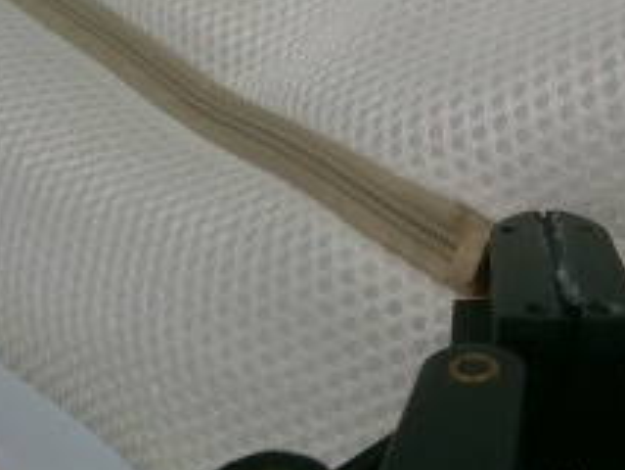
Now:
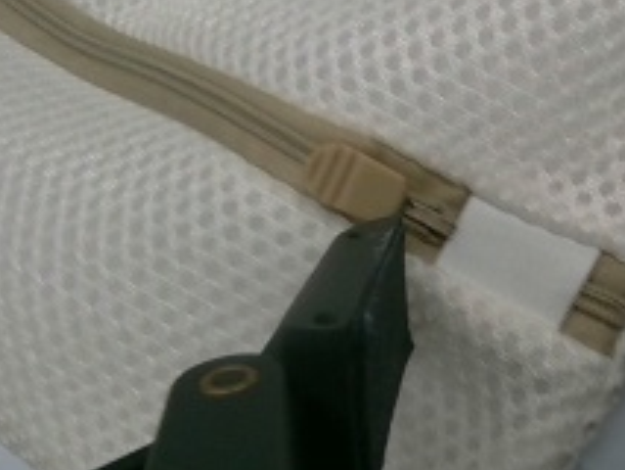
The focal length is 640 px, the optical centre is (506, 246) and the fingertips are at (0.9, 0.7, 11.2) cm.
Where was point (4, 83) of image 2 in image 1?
[142, 143]
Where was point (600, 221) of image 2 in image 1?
out of view
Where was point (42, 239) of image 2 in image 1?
[167, 285]
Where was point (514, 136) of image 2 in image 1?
[591, 205]
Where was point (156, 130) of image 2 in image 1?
[265, 188]
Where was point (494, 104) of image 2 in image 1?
[572, 174]
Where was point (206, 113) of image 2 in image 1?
[308, 173]
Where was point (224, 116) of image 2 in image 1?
[323, 176]
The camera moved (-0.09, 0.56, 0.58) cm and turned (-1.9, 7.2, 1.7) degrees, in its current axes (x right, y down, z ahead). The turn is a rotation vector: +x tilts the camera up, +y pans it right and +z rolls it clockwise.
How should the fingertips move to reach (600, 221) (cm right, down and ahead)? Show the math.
In image 1: out of view, so can't triangulate
Depth ≈ 9.8 cm
Right of the camera = (x - centre x) * depth / focal length = (600 - 506) * 9.8 / 640 = 1.4 cm
Down from the camera = (y - centre y) * depth / focal length = (221 - 246) * 9.8 / 640 = -0.4 cm
Offset = (right, down, depth) - fingertips = (1.4, -0.4, 9.8) - (0.9, 0.7, 11.2) = (0.5, -1.1, -1.4) cm
Between the fingers? maybe
